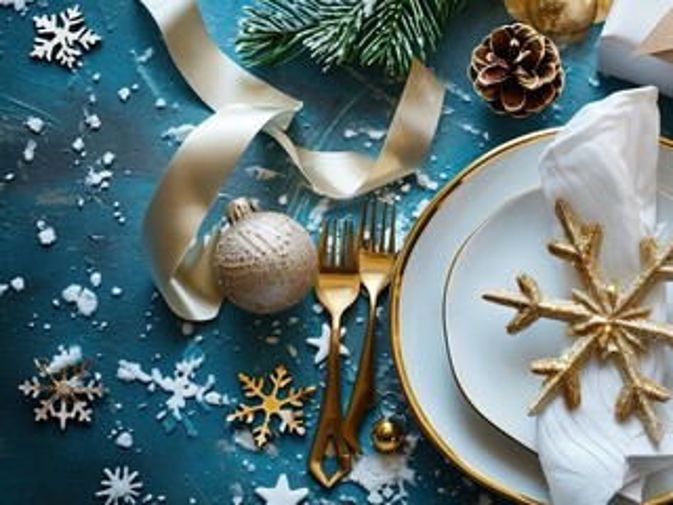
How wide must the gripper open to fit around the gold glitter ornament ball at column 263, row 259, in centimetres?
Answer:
Roughly 6.6cm
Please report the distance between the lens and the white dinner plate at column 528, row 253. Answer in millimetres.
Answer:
Roughly 1500mm
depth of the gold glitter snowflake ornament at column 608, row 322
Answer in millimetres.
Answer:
Roughly 1446mm
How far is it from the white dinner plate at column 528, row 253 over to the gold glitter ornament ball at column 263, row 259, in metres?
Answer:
Roughly 0.176m
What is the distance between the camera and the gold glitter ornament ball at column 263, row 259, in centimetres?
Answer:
Roughly 145.7cm
